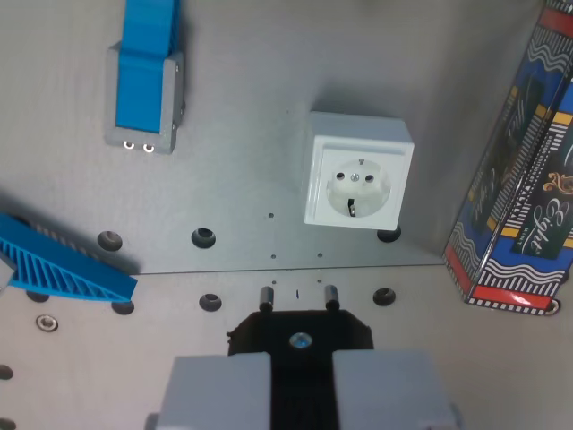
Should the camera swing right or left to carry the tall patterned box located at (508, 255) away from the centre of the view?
left

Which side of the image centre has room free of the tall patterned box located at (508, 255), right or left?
left

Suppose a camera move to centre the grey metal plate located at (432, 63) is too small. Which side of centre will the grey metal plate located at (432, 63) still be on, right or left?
right

